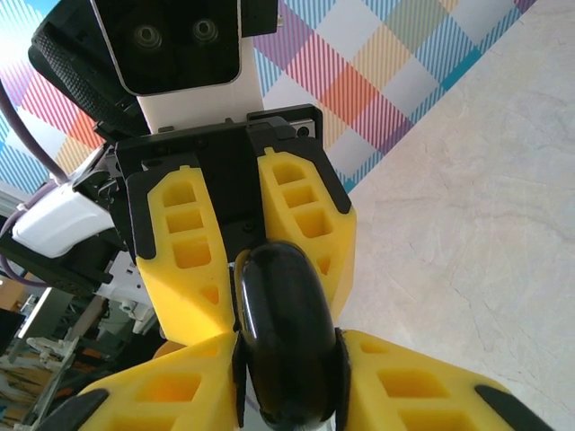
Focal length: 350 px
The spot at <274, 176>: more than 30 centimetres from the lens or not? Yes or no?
no
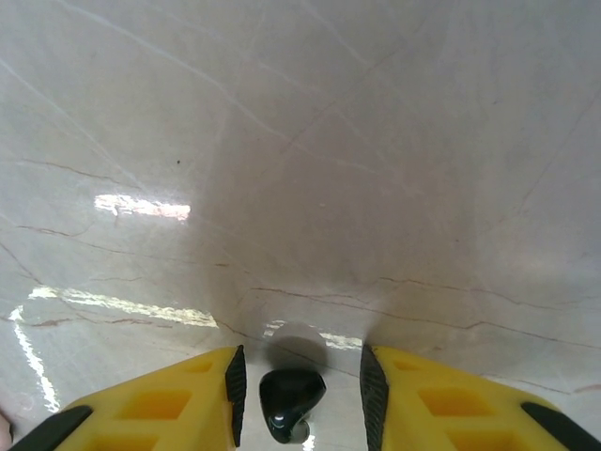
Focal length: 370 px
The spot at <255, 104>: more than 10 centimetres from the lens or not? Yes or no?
no
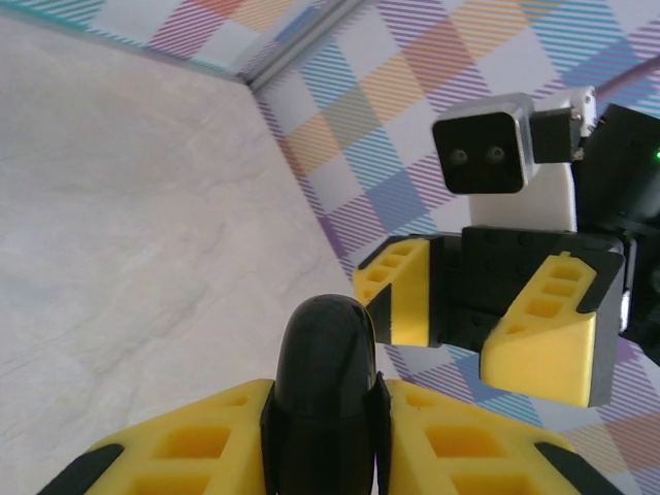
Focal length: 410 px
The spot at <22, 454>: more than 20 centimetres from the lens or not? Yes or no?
yes
